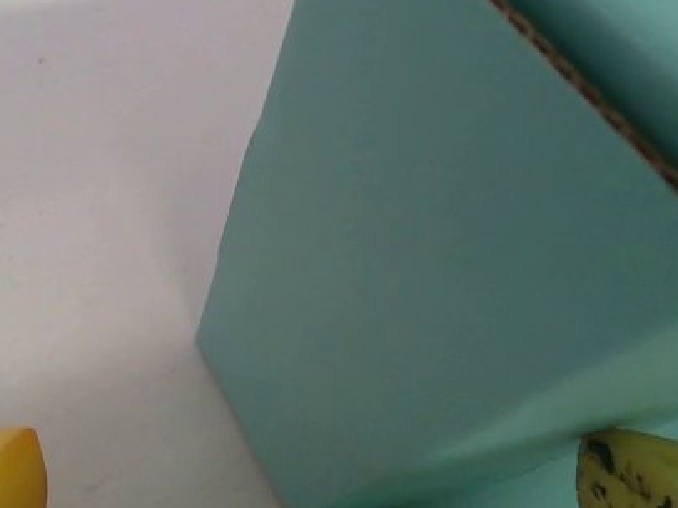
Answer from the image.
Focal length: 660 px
1. In the gripper's frame, where vertically is the paper box at x=548, y=129 compared with the gripper's line of pointing? I need it in centimeters. No need to be exact. Say it as you would aloud.
Six centimetres up.
2. can u tell if the paper box at x=548, y=129 is left or right of gripper
Right.
